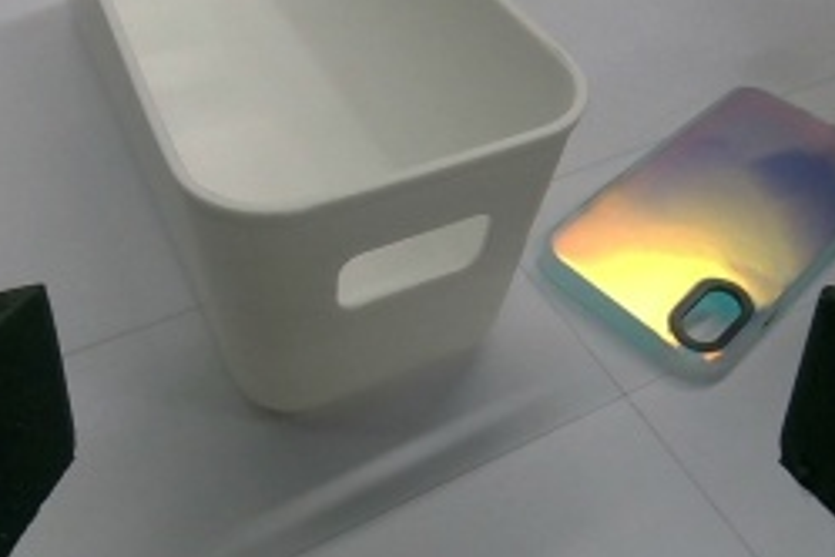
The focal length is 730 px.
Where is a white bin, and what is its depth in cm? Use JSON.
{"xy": [350, 102], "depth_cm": 29.7}
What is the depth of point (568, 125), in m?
0.159
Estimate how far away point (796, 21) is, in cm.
35.4
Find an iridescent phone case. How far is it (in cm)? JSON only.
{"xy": [705, 233], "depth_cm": 26.1}
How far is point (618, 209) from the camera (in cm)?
26.7
